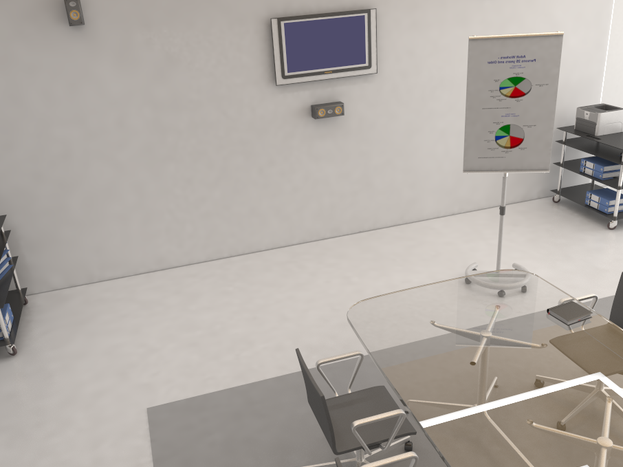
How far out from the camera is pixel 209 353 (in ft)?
15.2

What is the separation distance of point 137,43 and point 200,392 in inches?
117

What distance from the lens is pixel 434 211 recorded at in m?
6.76

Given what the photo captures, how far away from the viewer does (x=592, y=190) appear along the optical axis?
22.7ft

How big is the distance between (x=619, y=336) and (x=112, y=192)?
4.27m

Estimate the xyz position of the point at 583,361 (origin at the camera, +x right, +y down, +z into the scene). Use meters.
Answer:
(1.38, 0.65, 3.13)

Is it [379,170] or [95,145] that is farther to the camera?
[379,170]

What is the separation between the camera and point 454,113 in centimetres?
638

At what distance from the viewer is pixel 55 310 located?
212 inches

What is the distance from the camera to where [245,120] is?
572 cm

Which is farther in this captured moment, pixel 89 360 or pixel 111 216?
pixel 111 216

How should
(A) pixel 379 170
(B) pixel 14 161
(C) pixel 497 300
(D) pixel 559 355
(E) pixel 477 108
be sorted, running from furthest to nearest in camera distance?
(A) pixel 379 170, (B) pixel 14 161, (E) pixel 477 108, (C) pixel 497 300, (D) pixel 559 355

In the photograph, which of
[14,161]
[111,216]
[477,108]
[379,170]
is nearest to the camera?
[477,108]

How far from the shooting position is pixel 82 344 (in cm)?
485

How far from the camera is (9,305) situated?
5.23 meters

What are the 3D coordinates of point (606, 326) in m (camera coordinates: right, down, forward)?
(1.63, 0.51, 3.41)

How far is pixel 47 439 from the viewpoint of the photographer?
12.7ft

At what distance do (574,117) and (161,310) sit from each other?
194 inches

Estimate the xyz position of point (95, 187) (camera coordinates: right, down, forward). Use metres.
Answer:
(-1.97, -0.42, 5.51)

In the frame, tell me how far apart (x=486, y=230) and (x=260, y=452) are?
3748mm

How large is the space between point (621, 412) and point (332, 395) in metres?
1.85

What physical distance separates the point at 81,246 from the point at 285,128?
2.22 metres

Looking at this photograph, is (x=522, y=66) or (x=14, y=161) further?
(x=14, y=161)
